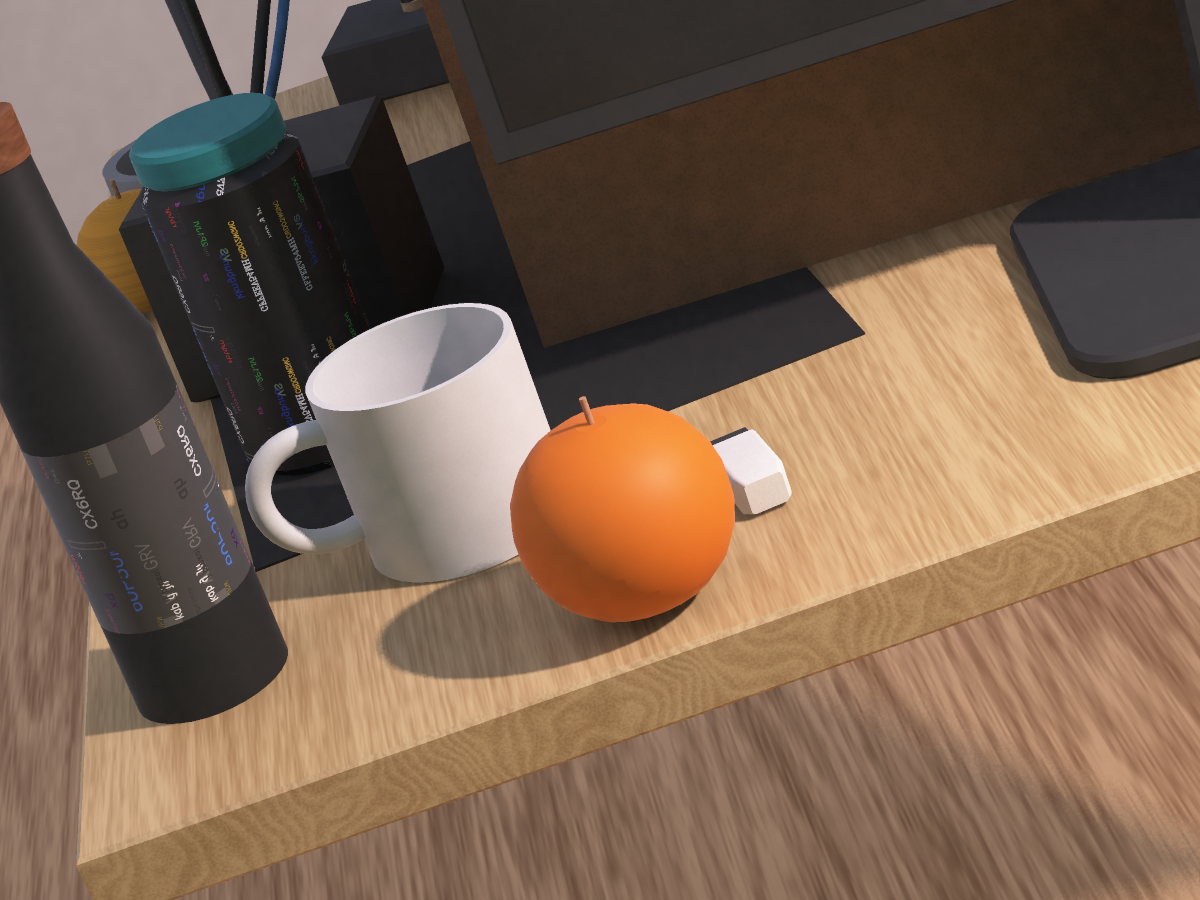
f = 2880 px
- What is the depth separation between the jar located at (249, 260) and point (1041, 779), the farther of the two? Use a full sentence.
- The difference in camera distance, point (1041, 779) minus the jar located at (249, 260), is 87.1 cm.
- I want to know how far the mug located at (416, 447) is from the camera. Use a full sentence.
- The distance from the camera to the mug located at (416, 447) is 106.5 cm.
- What's the distance to the plug located at (752, 471) from the camera position? Use a full sentence.
- By my estimate, the plug located at (752, 471) is 105.6 cm from the camera.
- How much larger is the depth of point (698, 887) than that of point (873, 300)? Use a full sentence.
- How much farther point (698, 887) is than point (873, 300) from the camera: 85.6 cm.
